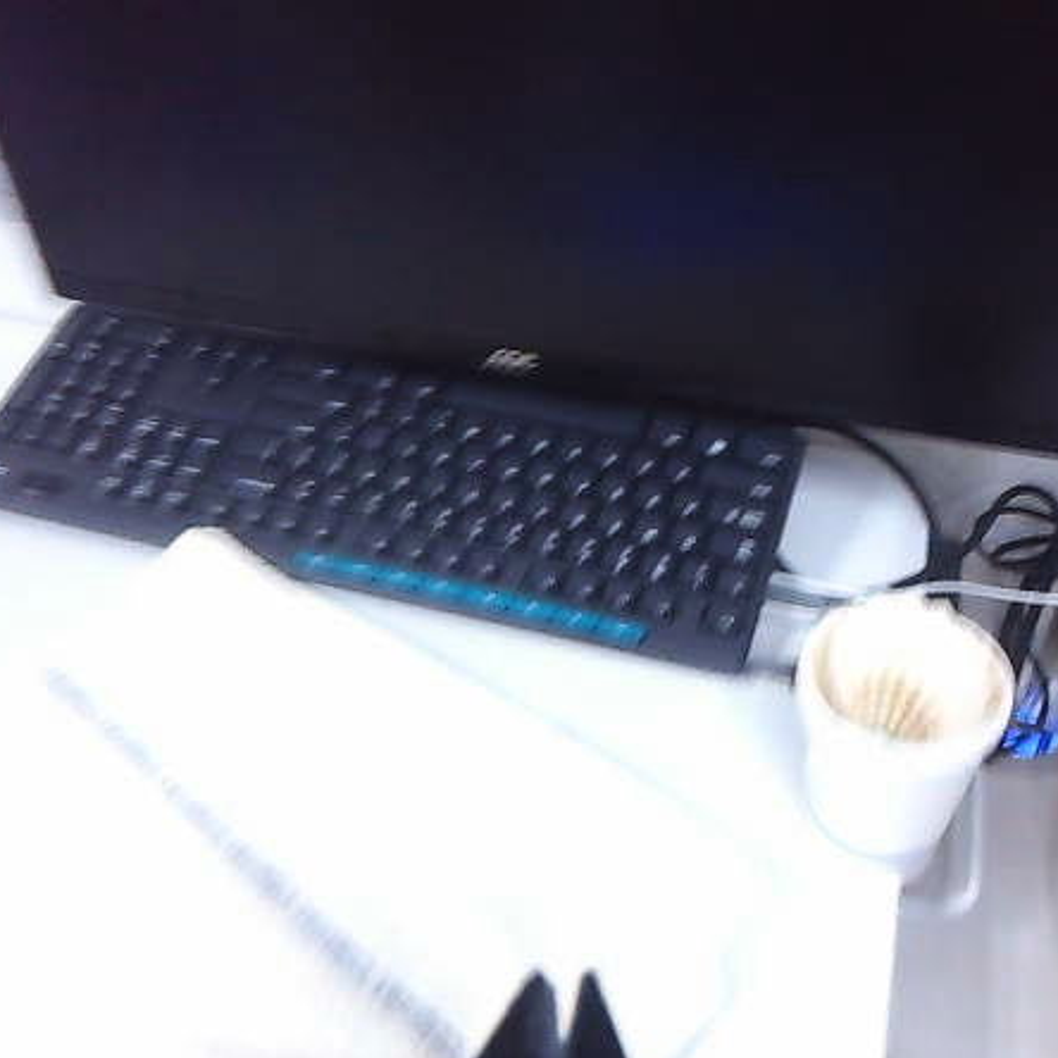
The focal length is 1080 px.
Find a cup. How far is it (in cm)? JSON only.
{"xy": [904, 685], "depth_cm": 40.3}
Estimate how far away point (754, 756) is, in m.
0.468
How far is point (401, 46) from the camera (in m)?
0.445
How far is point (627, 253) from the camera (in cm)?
48.3
